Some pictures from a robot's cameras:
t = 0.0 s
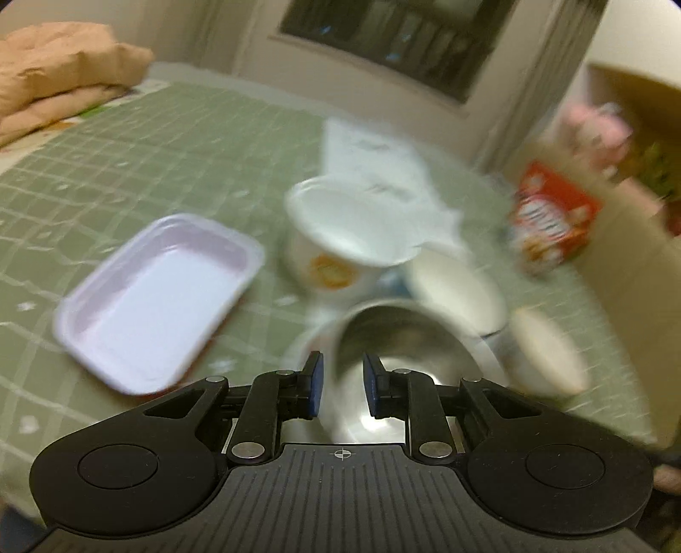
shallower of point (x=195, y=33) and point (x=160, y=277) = point (x=160, y=277)
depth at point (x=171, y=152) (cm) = 44.0
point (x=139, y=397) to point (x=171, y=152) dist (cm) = 41.3
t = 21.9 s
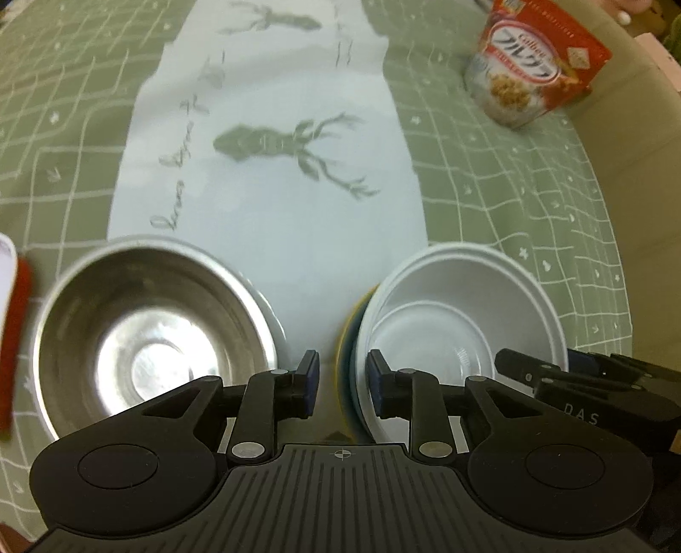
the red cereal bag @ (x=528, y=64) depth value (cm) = 35.7
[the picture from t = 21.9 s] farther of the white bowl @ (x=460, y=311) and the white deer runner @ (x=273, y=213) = white deer runner
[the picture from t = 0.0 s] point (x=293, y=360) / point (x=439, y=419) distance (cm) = 20.9
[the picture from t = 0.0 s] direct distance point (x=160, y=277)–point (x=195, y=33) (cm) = 222.6
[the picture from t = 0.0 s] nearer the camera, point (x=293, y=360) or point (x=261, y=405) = point (x=261, y=405)
